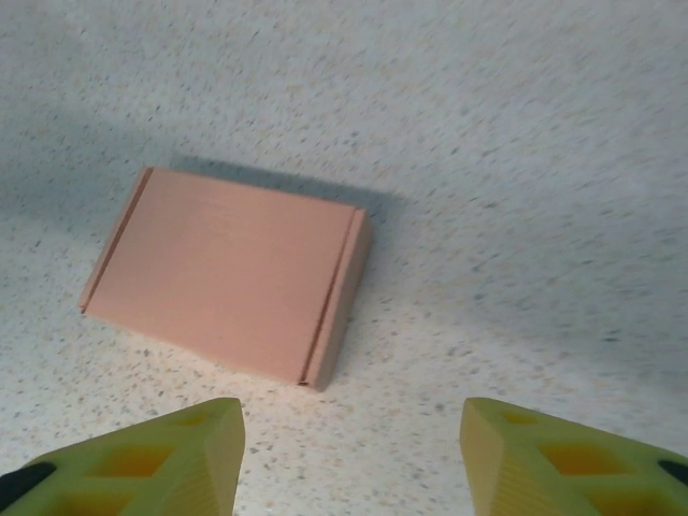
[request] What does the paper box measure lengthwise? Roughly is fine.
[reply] 16 cm
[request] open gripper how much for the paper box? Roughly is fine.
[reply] 10 cm
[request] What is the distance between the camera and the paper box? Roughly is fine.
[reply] 24 cm
